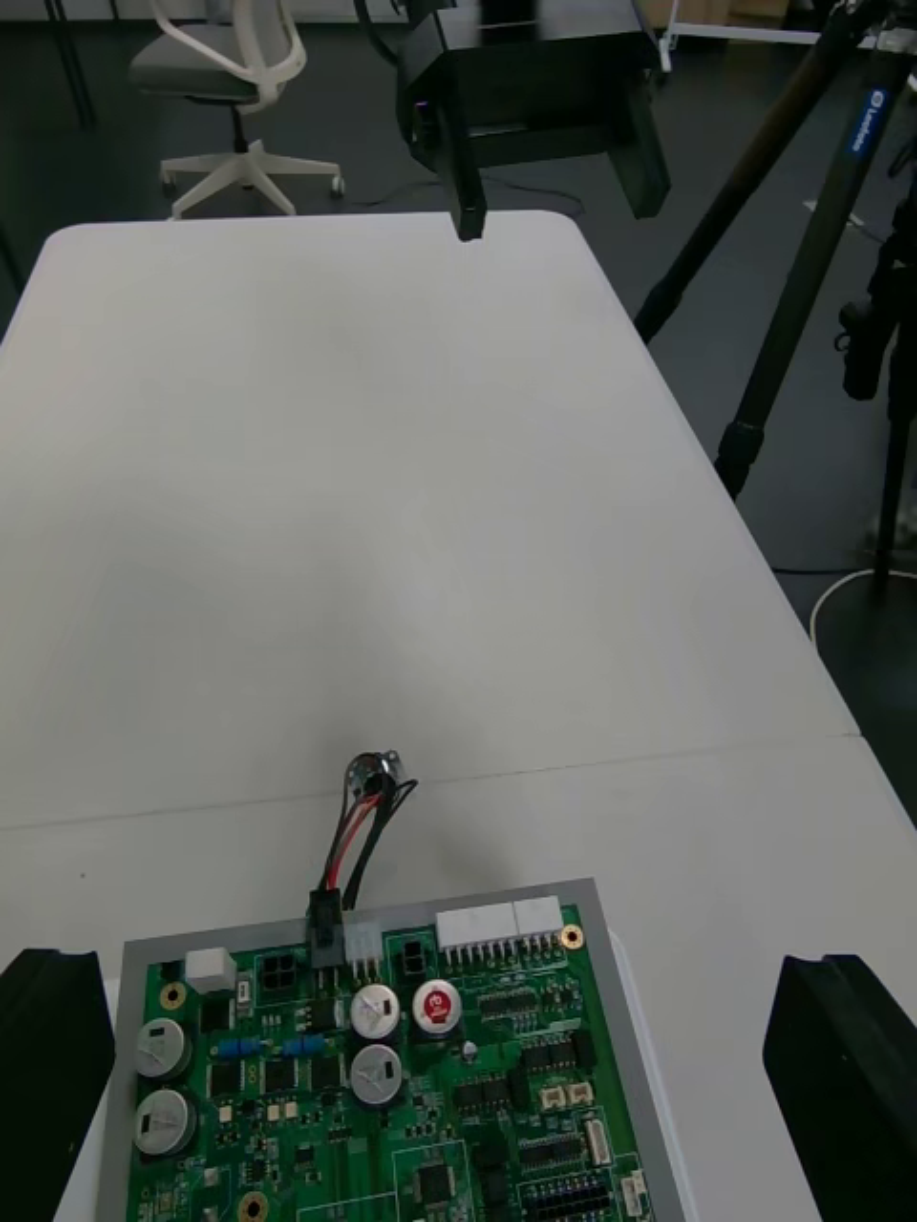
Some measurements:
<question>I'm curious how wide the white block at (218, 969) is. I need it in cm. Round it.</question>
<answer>~2 cm</answer>
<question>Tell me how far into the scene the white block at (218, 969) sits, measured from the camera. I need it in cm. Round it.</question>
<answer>~27 cm</answer>
